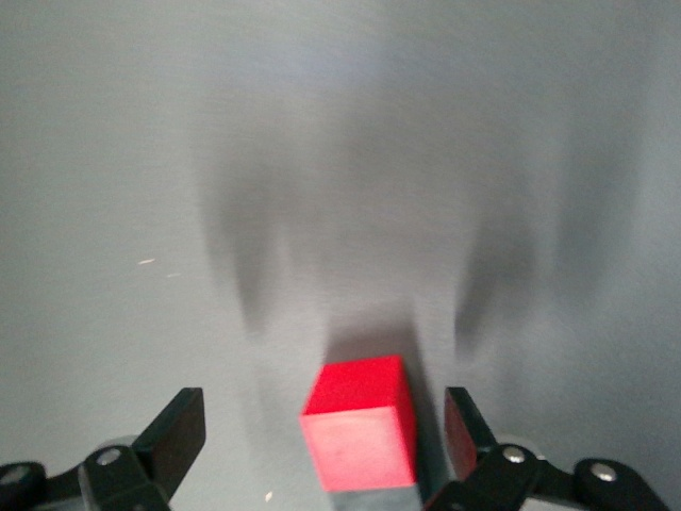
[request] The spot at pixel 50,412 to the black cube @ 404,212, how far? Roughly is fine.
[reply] I don't see the black cube anywhere in the frame.
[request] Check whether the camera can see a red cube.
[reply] yes
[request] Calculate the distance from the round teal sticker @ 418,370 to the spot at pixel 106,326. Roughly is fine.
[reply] No round teal sticker in view, so I can't say.
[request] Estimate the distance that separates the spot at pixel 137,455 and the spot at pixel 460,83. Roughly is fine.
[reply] The distance from the spot at pixel 137,455 to the spot at pixel 460,83 is 15 cm.
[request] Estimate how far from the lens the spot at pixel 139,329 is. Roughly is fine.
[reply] The camera sees the spot at pixel 139,329 at a depth of 19 cm.
